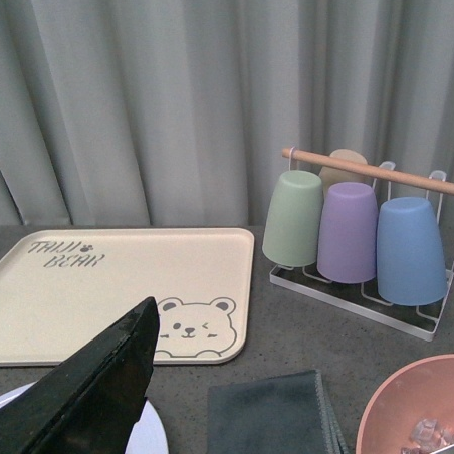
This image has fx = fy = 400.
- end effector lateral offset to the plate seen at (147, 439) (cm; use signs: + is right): -12.6
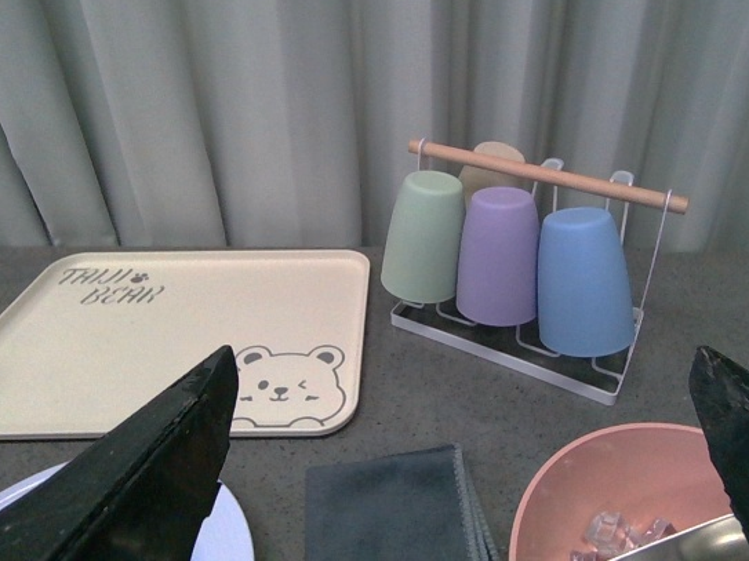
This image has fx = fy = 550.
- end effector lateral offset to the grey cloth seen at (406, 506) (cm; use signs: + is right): -1.0
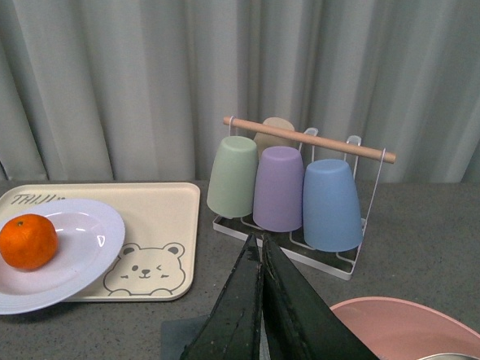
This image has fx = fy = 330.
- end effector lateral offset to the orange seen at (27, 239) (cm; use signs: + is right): -27.7
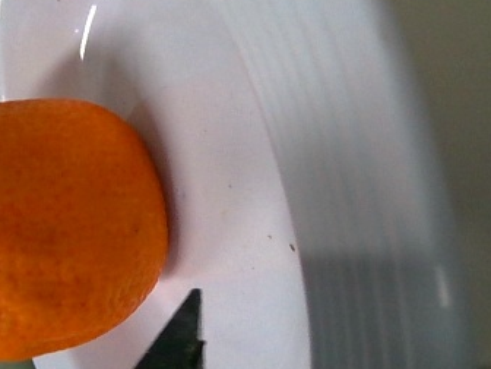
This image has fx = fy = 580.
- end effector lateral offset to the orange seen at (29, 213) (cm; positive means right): -5.0
